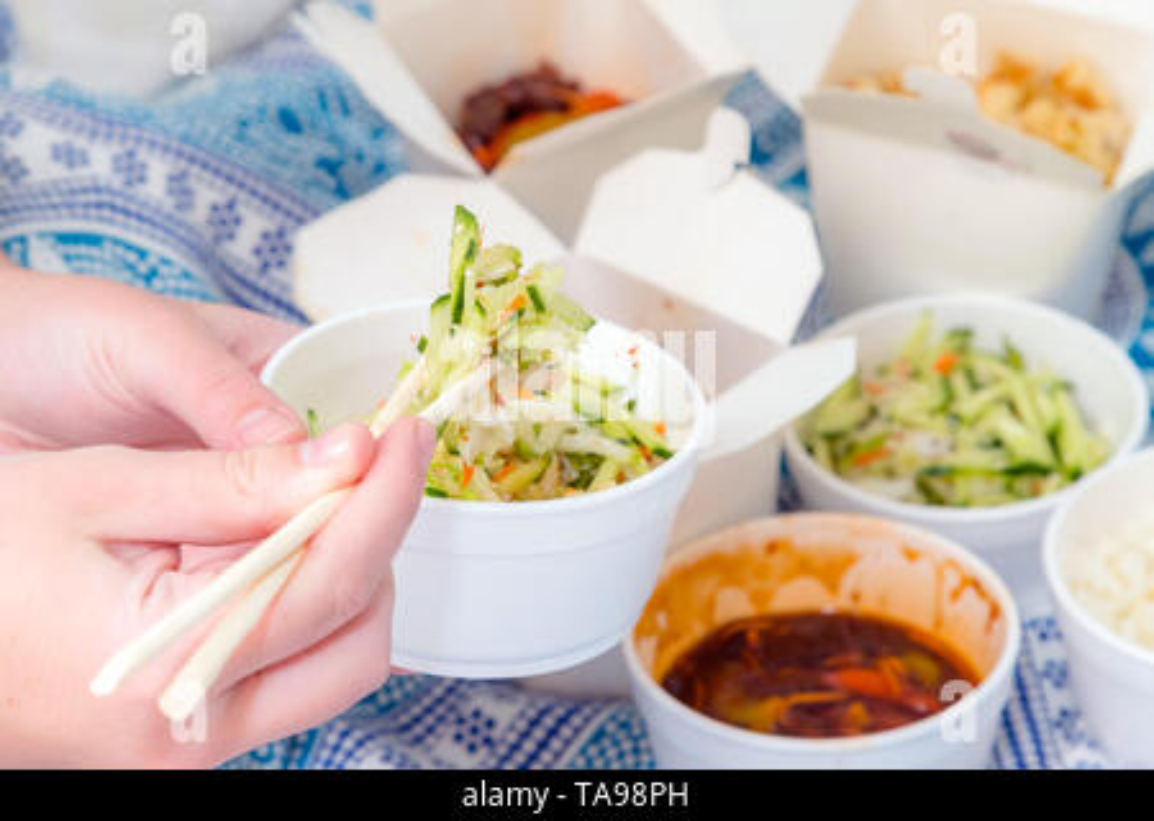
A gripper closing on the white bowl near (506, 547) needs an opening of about 11.0 centimetres.
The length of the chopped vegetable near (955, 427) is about 11.1 centimetres.
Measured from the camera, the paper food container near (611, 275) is 75.3 centimetres away.
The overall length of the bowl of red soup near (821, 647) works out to 12.6 centimetres.
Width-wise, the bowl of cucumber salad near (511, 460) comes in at 11.3 centimetres.
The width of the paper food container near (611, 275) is 12.9 centimetres.
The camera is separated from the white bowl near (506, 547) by 53.8 centimetres.
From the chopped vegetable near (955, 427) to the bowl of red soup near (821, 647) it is 13.9 centimetres.
